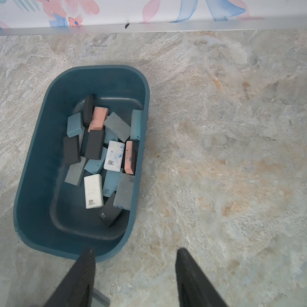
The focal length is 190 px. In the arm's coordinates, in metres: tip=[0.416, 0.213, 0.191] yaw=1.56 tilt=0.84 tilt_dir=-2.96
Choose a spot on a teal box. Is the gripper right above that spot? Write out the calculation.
Teal box: at (39, 174)
Spot straight below the gripper: (163, 239)
Offset right in the picture ≈ -0.175 m
Offset up in the picture ≈ 0.082 m
Picture right, in the arm's axes = (cos(yaw), sin(yaw)) = (cos(1.56), sin(1.56)) = (0.011, 1.000)
Picture up, in the arm's axes = (-sin(yaw), cos(yaw)) = (-1.000, 0.011)
Move = offset right × picture right + offset up × picture up = -0.175 × (0.011, 1.000) + 0.082 × (-1.000, 0.011) = (-0.084, -0.174) m
New position = tip + move = (0.416, 0.213) + (-0.084, -0.174) = (0.332, 0.039) m
Distance to move = √((-0.084)² + (-0.174)²) = 0.193 m
Lined up (within 0.02 m)? 0.193 ≥ 0.02, so no
